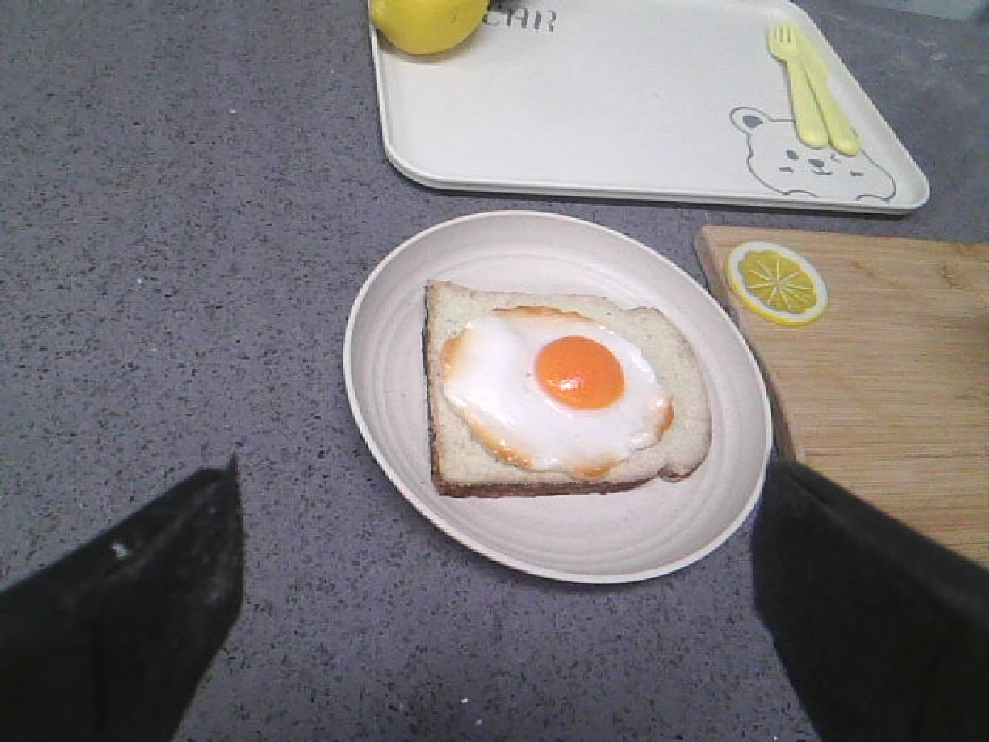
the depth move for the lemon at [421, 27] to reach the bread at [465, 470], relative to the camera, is closer
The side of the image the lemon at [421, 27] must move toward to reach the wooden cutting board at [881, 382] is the right.
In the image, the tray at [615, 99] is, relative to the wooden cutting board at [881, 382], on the left.
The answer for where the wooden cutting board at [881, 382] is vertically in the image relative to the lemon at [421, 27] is down.
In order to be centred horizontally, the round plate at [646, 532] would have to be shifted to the left.
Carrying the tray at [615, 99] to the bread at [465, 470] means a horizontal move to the left in the frame.
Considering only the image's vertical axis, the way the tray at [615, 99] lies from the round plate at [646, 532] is up.
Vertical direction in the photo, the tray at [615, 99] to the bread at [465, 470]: down.
